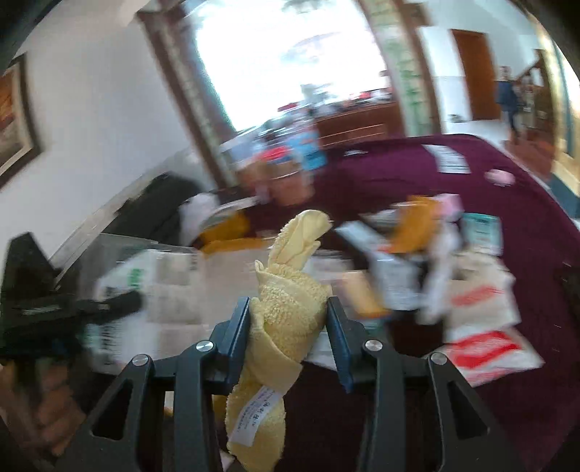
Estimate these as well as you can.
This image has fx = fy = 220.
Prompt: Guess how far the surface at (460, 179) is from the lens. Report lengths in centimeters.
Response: 37.0 cm.

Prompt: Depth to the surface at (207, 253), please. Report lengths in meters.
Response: 0.429 m.

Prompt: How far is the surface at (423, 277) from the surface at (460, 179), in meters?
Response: 0.319 m.

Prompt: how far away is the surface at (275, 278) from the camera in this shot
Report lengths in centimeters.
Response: 12.4 cm.

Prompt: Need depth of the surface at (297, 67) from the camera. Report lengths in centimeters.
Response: 117.1 cm.

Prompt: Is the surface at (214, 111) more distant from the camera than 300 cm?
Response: Nope.

